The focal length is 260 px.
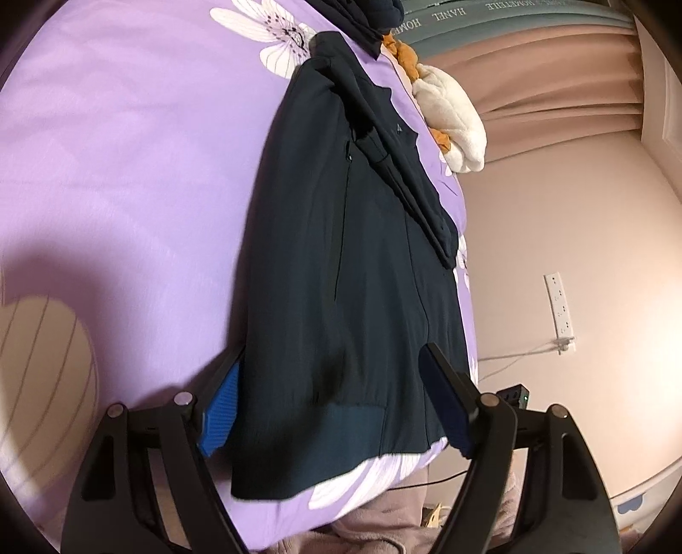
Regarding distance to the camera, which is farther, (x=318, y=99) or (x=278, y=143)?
(x=318, y=99)

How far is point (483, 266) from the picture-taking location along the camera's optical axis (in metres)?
1.25

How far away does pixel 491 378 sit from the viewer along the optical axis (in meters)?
1.01

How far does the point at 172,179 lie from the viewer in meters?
0.09

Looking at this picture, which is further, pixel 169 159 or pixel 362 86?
pixel 362 86

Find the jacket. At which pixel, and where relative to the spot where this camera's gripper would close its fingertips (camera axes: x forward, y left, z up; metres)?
[341, 272], offset (0.043, -0.001, 0.039)

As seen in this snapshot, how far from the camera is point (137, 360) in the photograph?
0.220 ft

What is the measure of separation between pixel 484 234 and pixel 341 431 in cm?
147.8

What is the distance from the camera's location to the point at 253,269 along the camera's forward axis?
0.12 meters

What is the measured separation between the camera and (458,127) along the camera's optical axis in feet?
2.41

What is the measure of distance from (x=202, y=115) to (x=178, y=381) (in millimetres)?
134

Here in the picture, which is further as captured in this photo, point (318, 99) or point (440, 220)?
point (440, 220)

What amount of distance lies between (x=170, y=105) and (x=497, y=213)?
1.60m

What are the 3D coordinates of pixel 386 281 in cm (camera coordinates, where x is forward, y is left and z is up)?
(22.7, -4.0, -0.2)

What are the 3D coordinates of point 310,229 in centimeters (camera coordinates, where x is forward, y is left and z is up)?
(14.8, 1.7, 2.9)

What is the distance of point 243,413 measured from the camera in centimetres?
8.8

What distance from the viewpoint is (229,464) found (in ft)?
0.27

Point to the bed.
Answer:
(128, 149)

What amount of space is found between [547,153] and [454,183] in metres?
1.11
